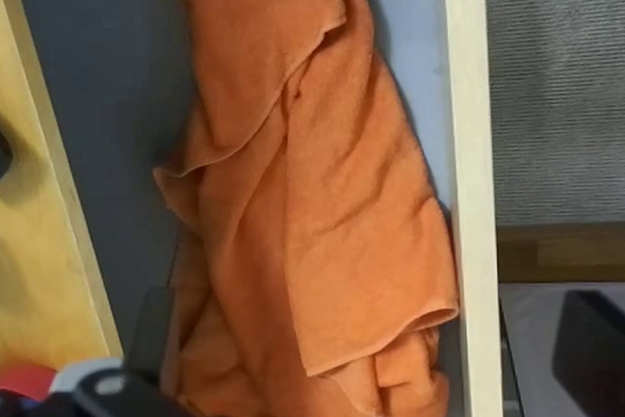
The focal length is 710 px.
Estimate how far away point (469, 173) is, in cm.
47.0
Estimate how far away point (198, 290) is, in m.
0.766
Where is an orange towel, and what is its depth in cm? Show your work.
Position in the image: (314, 268)
Opposite edges: (164, 195), (425, 168)
Apparent span = sqrt((425 - 164)^2 + (195 - 168)^2) = 262 px
Physical span: about 25.5 cm
Depth = focal length * physical span / apparent span = 710 * 25.5 / 262 = 69.1 cm
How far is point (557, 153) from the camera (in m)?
1.169
